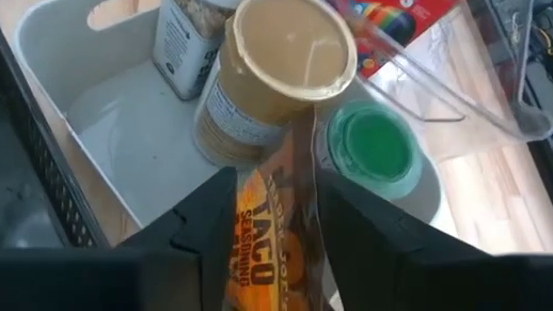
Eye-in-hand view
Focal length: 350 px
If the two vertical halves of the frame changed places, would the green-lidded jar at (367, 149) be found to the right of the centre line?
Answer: No
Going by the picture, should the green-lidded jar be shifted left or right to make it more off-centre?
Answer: Right
